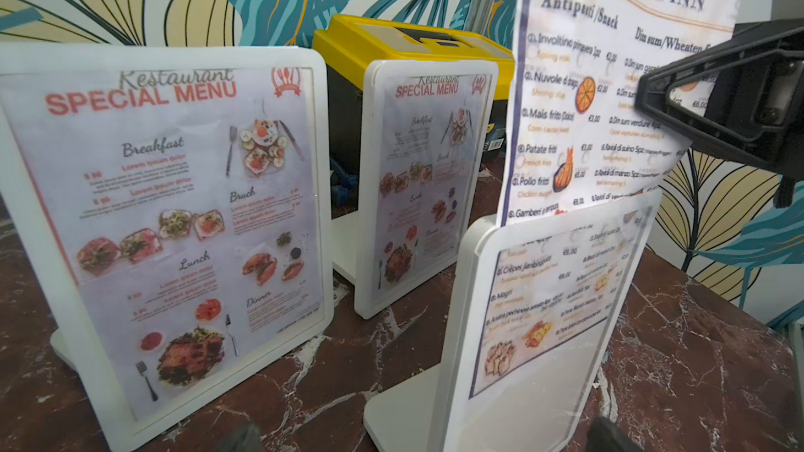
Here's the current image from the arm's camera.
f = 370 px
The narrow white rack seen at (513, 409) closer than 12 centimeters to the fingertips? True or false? false
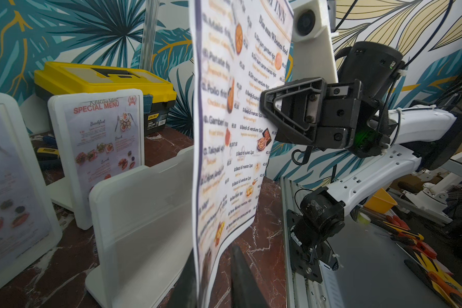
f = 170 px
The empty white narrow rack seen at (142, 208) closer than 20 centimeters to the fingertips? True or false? true
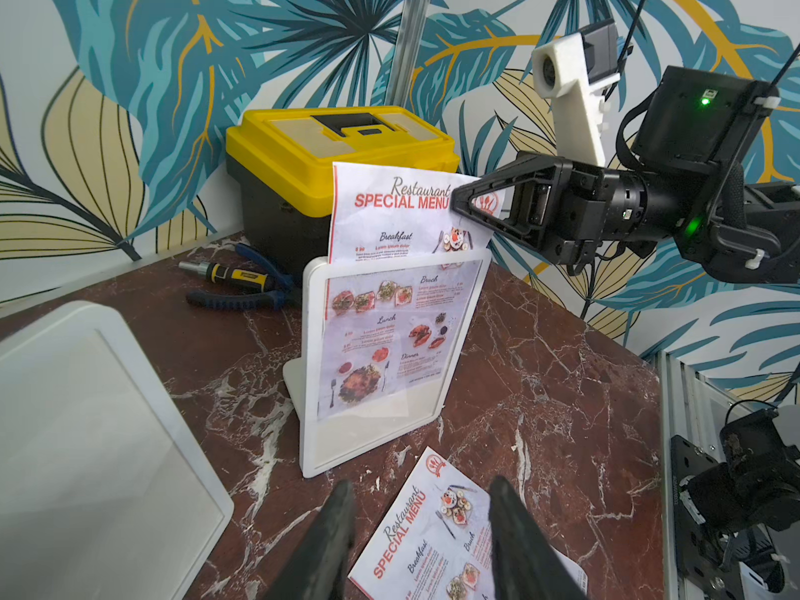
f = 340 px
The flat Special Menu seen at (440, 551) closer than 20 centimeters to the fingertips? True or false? false
